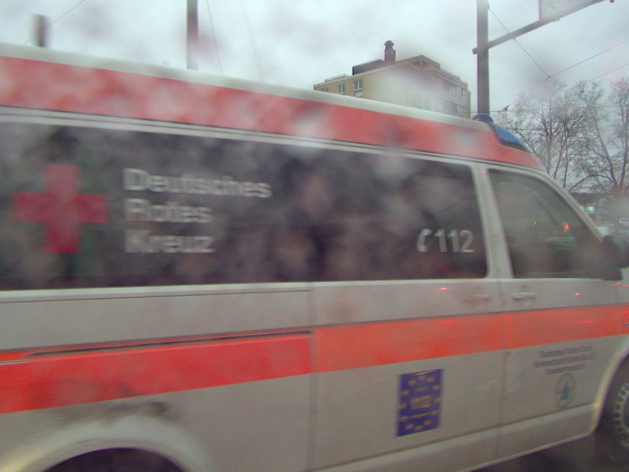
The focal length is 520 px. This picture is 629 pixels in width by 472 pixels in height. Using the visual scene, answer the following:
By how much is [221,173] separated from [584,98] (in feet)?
35.9

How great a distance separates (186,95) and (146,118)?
27 cm

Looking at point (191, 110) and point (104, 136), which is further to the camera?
point (191, 110)

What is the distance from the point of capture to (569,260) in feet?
10.6

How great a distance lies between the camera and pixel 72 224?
1.56 metres

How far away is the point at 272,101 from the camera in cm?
223

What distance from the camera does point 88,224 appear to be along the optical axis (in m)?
1.58

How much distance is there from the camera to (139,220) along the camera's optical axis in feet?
5.68

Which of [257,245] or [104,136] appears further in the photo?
[257,245]

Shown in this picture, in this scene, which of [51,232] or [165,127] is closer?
[51,232]

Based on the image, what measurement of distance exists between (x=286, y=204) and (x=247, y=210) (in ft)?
0.53

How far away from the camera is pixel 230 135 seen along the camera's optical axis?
6.80ft

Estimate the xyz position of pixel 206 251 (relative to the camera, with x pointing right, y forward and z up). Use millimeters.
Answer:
(-409, 1913, -56)

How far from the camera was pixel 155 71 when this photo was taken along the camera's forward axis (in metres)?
1.93

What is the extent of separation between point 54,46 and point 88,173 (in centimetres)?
51

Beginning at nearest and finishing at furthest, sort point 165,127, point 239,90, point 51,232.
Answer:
point 51,232, point 165,127, point 239,90

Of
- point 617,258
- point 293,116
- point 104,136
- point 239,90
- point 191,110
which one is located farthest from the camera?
point 617,258

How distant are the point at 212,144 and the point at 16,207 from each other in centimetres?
81

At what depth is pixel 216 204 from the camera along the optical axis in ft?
6.40

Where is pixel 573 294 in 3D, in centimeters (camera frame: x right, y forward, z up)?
(152, 326, -33)

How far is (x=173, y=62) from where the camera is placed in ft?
6.44

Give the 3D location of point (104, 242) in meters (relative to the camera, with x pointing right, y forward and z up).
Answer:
(-0.70, 1.66, -0.02)

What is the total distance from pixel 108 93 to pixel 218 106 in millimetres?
455
